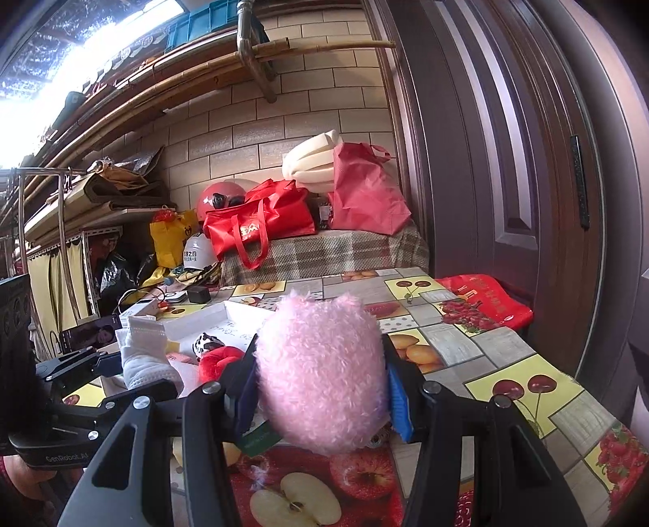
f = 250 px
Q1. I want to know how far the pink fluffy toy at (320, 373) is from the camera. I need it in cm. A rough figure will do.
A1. 8cm.

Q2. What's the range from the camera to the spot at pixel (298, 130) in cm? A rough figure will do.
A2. 107cm.

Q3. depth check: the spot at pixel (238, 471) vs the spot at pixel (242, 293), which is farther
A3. The spot at pixel (242, 293).

